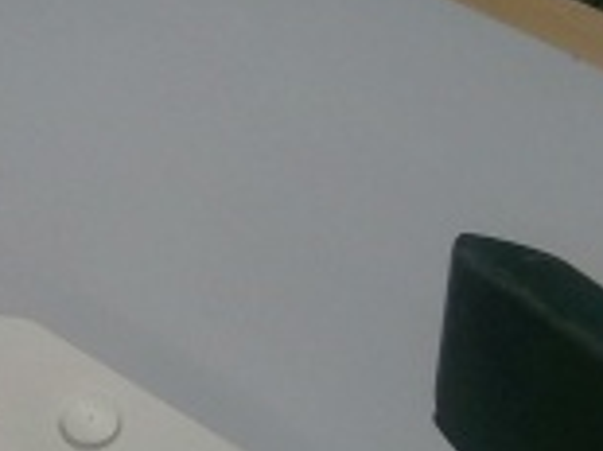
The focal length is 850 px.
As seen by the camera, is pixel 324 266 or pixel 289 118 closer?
pixel 324 266

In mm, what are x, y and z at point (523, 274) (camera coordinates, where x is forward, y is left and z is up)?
(96, -22, -5)

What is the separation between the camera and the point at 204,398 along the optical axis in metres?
0.253

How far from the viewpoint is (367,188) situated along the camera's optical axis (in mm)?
341

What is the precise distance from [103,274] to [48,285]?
0.019 meters

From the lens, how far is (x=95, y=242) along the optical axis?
290 millimetres

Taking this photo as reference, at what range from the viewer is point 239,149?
343 mm

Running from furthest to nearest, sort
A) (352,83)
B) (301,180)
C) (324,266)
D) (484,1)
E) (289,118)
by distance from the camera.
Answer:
1. (484,1)
2. (352,83)
3. (289,118)
4. (301,180)
5. (324,266)

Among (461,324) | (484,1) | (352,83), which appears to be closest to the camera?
(461,324)

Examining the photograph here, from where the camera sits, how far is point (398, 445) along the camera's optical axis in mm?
258

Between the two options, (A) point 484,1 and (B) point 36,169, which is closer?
(B) point 36,169

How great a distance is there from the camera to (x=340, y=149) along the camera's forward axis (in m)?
0.356

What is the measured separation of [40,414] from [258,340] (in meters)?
0.090

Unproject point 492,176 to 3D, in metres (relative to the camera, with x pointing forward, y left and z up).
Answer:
(0.363, -0.073, 0.019)

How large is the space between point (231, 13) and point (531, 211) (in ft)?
0.551

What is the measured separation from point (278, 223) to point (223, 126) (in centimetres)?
5.9

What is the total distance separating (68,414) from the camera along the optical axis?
0.200 m

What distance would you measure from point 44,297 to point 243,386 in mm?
71

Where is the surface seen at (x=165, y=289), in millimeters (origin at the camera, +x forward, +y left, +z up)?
(281, 46, -22)

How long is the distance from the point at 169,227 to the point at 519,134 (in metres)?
0.167

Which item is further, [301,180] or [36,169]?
[301,180]

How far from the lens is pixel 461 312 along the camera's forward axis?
0.331ft

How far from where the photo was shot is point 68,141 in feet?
1.070
